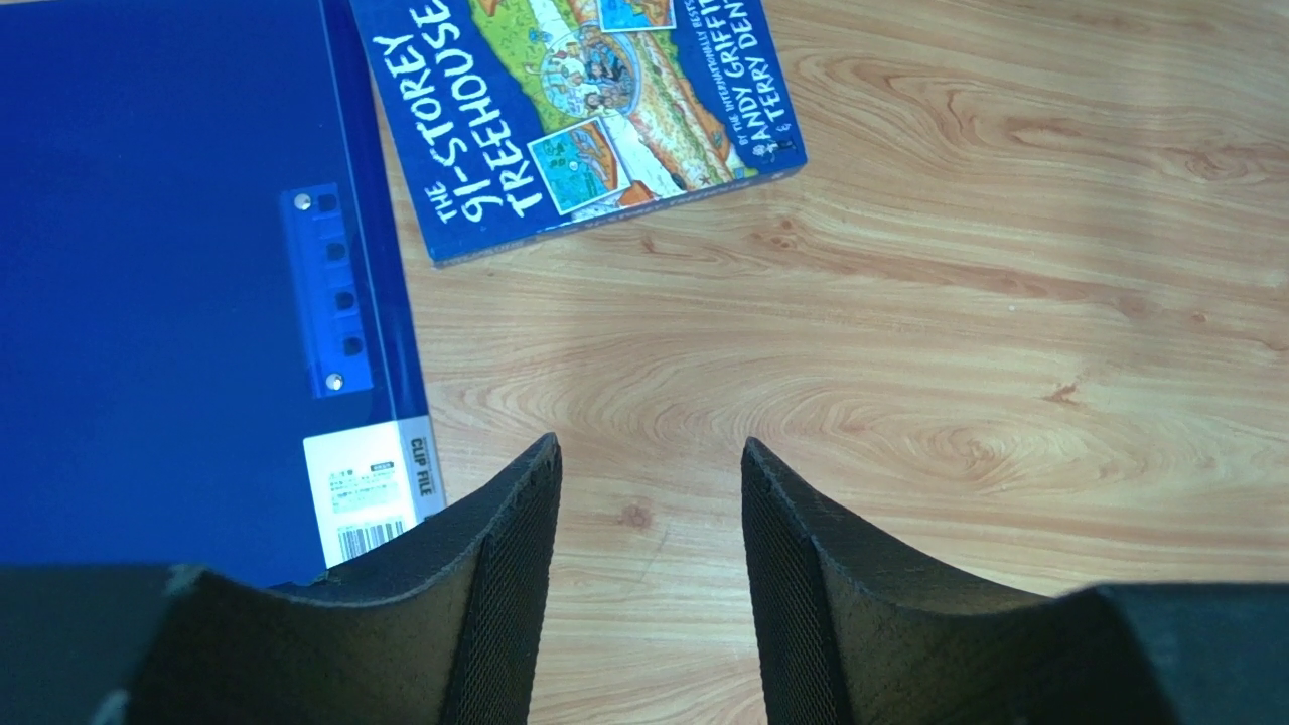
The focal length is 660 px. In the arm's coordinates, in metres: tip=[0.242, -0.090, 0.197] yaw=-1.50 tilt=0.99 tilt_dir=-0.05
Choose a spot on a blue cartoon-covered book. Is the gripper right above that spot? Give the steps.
Blue cartoon-covered book: at (584, 112)
Where the gripper would land: (588, 444)
Error right in the image ≈ -0.008 m
Error up in the image ≈ 0.162 m
Image right, in the arm's axes = (cos(yaw), sin(yaw)) = (cos(-1.50), sin(-1.50)) = (0.071, -0.997)
Image up, in the arm's axes = (-sin(yaw), cos(yaw)) = (0.997, 0.071)
Move = error right × image right + error up × image up = -0.008 × (0.071, -0.997) + 0.162 × (0.997, 0.071) = (0.161, 0.019) m
New position = tip + move = (0.242, -0.090) + (0.161, 0.019) = (0.403, -0.071) m
Length of the move = √(0.161² + 0.019²) = 0.162 m
Lined up (within 0.02 m)? 0.162 ≥ 0.02, so no
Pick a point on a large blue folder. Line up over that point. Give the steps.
Large blue folder: at (217, 441)
Where the gripper would land: (588, 444)
Error right in the image ≈ -0.169 m
Error up in the image ≈ 0.000 m
Image right, in the arm's axes = (cos(yaw), sin(yaw)) = (cos(-1.50), sin(-1.50)) = (0.071, -0.997)
Image up, in the arm's axes = (-sin(yaw), cos(yaw)) = (0.997, 0.071)
Move = error right × image right + error up × image up = -0.169 × (0.071, -0.997) + 0.000 × (0.997, 0.071) = (-0.012, 0.168) m
New position = tip + move = (0.242, -0.090) + (-0.012, 0.168) = (0.230, 0.078) m
Length of the move = √((-0.012)² + 0.168²) = 0.168 m
Lined up before the move (within 0.02 m)? 0.168 ≥ 0.02, so no
